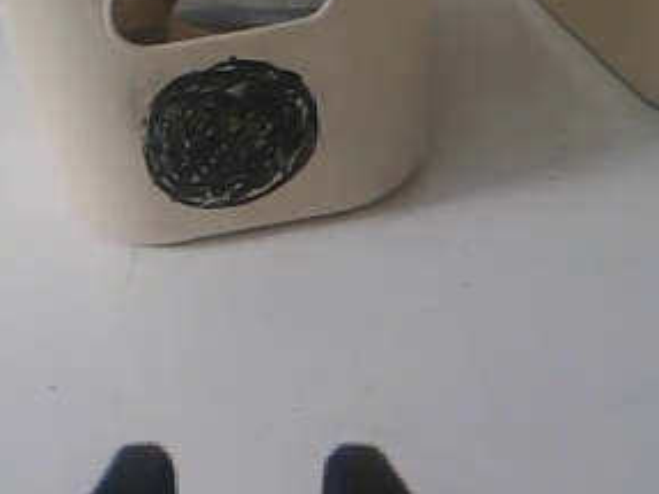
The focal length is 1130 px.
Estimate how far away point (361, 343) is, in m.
0.424
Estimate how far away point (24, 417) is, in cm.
41.5
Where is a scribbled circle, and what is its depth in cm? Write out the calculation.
Pixel: (233, 125)
Endpoints: (148, 162), (315, 104)
Size in the image = sqrt((315 - 148)**2 + (162 - 104)**2) = 177 px
Physical size ~ 7.2 cm
Depth = focal length * physical size / size in the image = 1130 * 7.2 / 177 = 46.0 cm
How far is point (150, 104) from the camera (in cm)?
44.5
